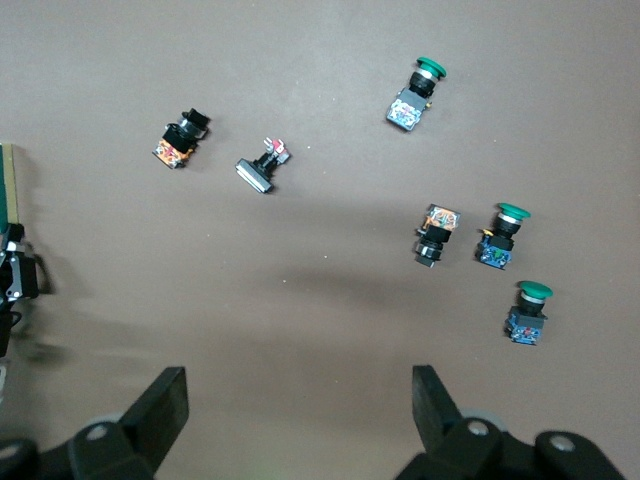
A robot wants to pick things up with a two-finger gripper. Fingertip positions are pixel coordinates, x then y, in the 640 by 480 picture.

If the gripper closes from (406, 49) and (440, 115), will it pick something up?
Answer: Yes

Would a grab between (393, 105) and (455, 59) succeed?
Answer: No

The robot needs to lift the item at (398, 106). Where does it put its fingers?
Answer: [[394, 84], [435, 109]]

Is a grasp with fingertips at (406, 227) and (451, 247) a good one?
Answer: Yes

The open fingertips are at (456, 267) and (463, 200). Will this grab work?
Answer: No

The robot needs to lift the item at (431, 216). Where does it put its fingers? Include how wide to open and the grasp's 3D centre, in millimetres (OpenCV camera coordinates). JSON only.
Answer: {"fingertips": [[410, 226], [451, 242]], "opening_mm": 58, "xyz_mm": [141, -9, 503]}

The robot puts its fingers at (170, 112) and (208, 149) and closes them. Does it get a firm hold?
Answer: Yes

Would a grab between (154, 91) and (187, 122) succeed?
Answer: No

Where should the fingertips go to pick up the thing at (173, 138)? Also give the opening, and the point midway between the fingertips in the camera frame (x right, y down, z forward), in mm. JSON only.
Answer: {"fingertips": [[166, 122], [202, 151]], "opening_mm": 59, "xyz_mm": [-178, -135, 497]}

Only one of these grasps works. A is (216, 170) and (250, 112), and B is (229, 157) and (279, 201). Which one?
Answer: B

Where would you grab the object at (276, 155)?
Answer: [[234, 148], [286, 195]]

